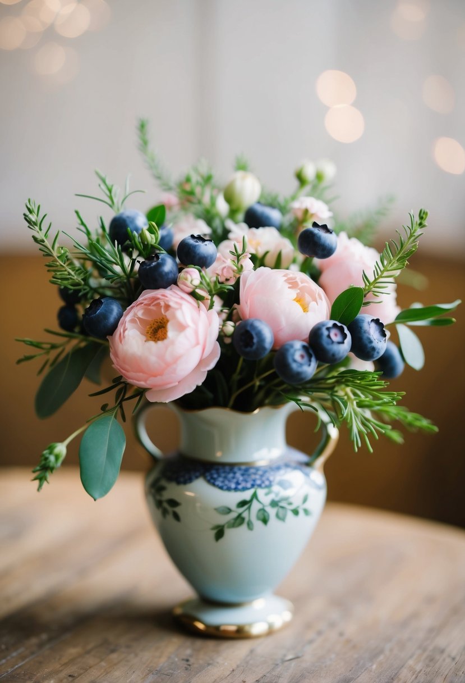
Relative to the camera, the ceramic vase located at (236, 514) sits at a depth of 51.5 cm.
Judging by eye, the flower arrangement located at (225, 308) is 49.3 cm from the camera.
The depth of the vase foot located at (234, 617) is 54.2 cm.
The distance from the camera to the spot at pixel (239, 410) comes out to 52.0 cm.
